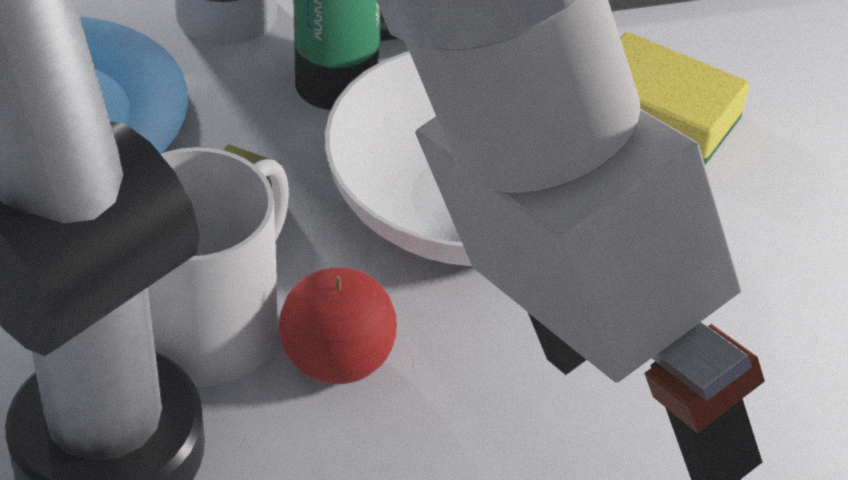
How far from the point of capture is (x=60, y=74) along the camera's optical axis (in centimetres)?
77.8

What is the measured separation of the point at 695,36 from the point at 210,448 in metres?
0.51

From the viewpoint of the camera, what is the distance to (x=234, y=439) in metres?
1.00

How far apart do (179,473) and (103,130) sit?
231 mm

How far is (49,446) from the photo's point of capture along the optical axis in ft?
3.11

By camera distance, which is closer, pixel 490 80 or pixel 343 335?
pixel 490 80

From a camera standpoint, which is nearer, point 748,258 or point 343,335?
point 343,335

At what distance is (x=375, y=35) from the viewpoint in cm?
117.6

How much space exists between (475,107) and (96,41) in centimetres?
80.5

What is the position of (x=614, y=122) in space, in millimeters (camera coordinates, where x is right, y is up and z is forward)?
(54, 34, 483)

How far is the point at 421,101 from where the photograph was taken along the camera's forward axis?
1.18 meters

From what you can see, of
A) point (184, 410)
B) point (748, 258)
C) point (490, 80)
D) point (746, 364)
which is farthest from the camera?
point (748, 258)

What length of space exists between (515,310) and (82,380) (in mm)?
304

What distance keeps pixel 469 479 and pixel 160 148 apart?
1.082 feet

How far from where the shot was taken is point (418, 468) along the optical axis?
991mm

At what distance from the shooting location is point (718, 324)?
1078 mm

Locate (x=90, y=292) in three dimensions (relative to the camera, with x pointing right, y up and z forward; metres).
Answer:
(-0.162, -0.026, 0.824)

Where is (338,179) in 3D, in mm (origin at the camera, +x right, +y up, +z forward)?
(-54, 38, 1075)

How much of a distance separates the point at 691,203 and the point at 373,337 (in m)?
0.52

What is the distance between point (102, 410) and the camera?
0.91m

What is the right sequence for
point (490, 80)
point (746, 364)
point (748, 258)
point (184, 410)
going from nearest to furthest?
point (490, 80) < point (746, 364) < point (184, 410) < point (748, 258)

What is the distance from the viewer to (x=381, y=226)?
1056 mm

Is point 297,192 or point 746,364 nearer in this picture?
point 746,364
